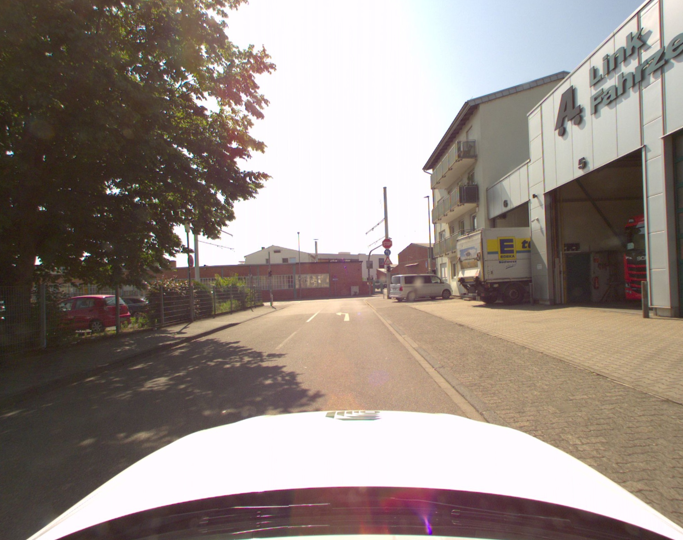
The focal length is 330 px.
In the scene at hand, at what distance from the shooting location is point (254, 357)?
717 cm

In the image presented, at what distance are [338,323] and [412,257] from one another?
55.4m

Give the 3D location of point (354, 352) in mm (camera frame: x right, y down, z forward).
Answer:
(302, 1852, 7538)

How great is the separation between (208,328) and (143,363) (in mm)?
5266

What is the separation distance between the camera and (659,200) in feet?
29.2

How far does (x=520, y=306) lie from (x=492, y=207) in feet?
23.5

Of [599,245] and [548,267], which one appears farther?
[599,245]

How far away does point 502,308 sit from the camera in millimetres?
14126

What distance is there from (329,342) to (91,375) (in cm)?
506

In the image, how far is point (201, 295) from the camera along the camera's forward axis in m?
17.1

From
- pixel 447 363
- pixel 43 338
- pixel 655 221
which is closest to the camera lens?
pixel 447 363

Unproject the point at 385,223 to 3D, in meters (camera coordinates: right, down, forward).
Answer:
(3.91, -3.98, 29.50)

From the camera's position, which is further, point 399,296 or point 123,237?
point 399,296

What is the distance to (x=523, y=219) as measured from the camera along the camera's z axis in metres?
19.8

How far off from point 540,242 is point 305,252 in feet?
171

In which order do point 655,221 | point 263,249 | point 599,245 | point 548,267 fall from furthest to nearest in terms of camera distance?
point 263,249 → point 599,245 → point 548,267 → point 655,221

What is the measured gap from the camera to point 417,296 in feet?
78.9

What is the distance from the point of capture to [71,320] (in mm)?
8809

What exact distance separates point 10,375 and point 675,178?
1560cm

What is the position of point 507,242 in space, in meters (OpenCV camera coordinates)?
(7.75, -1.26, 15.47)

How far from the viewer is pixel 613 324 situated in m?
8.11

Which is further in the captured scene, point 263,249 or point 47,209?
point 263,249

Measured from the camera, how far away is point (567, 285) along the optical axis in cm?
1467
